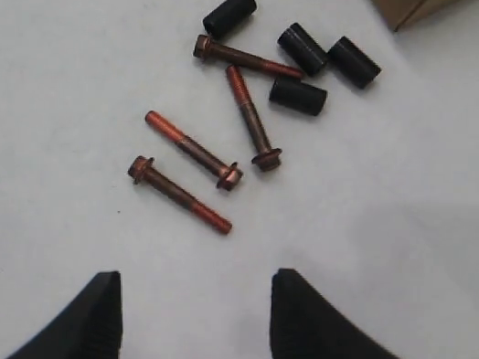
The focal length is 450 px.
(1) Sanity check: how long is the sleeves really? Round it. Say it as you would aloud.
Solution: three centimetres
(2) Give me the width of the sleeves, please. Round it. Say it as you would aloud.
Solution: two centimetres
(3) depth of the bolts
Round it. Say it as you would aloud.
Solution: twenty-eight centimetres
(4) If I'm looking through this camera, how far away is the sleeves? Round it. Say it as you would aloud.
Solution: twenty-nine centimetres
